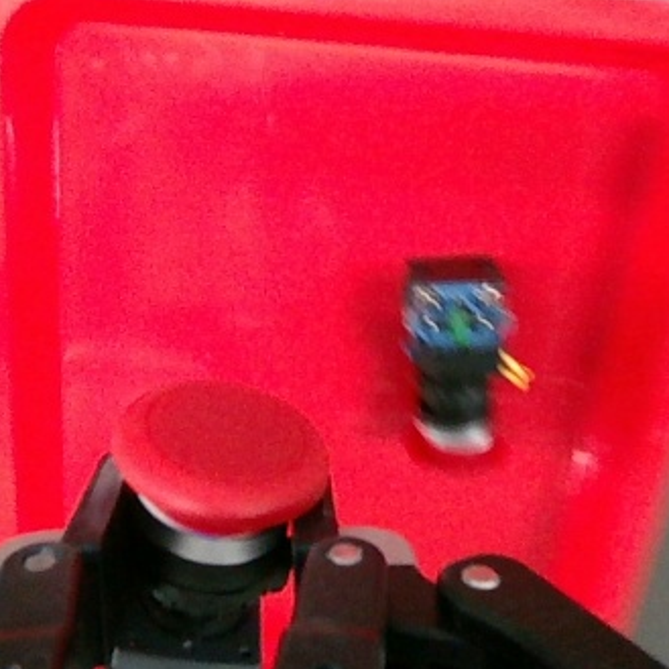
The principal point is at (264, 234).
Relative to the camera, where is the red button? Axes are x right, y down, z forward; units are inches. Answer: (-0.3, 1.5, 5.4)
